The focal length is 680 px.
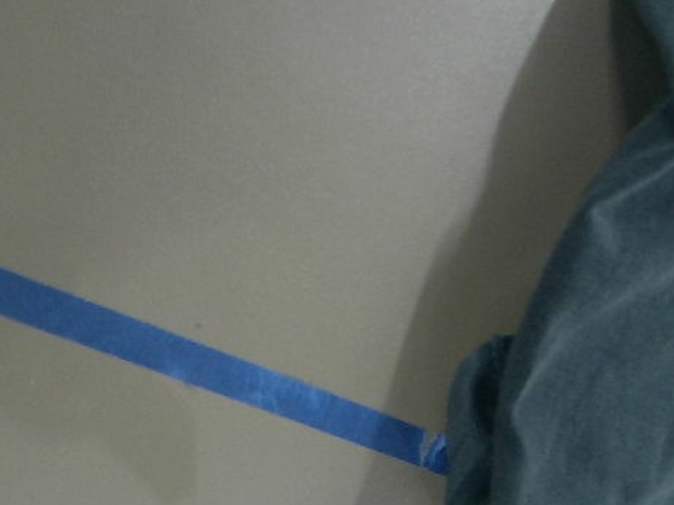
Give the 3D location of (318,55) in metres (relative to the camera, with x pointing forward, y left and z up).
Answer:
(0.169, 0.005, 0.050)

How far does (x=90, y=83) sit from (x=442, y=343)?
0.111 metres

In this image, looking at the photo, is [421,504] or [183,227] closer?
[183,227]

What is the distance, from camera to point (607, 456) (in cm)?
19.7

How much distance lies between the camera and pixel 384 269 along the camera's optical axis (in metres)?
0.180

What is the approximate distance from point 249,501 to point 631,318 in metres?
0.119

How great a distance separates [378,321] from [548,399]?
54mm

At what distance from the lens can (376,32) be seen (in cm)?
17.3

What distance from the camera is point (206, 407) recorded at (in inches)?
6.69

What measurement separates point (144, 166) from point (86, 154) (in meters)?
0.013

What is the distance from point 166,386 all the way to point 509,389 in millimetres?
88

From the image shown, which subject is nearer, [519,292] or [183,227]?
[183,227]

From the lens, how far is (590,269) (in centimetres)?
18.5

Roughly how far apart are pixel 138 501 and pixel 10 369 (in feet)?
0.144

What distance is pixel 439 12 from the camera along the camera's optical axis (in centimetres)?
17.7

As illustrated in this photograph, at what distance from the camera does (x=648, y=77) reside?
0.197 metres

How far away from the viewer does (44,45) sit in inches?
5.99

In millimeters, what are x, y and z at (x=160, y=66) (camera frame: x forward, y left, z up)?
(159, 42, 44)

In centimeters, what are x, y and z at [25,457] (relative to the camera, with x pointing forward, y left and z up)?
(16.0, 7.1, -4.7)

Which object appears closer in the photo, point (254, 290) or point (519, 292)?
point (254, 290)

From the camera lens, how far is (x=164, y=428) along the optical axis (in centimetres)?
16.8
